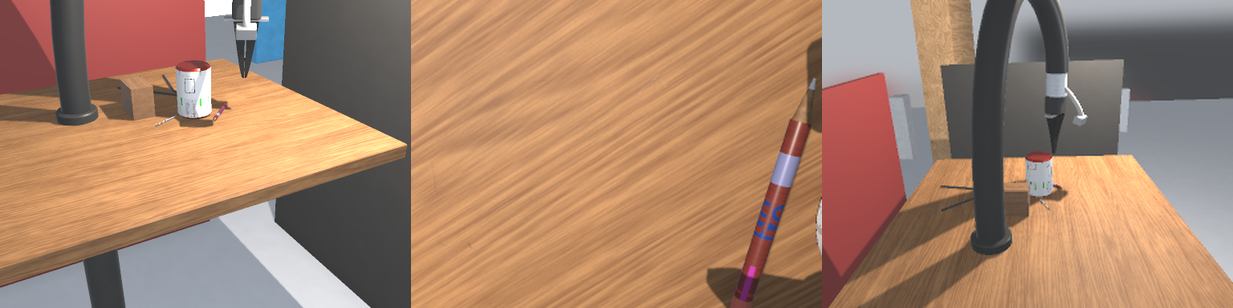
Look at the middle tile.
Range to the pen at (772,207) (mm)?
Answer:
Approximately 177 millimetres
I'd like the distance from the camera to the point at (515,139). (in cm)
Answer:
Approximately 18.4 centimetres
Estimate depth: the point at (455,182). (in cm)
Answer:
Approximately 18.9 centimetres
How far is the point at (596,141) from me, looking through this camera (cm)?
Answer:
Approximately 18.3 centimetres
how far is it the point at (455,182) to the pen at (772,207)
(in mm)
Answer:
Approximately 128 millimetres
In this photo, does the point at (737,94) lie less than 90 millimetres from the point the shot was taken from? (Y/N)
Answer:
N
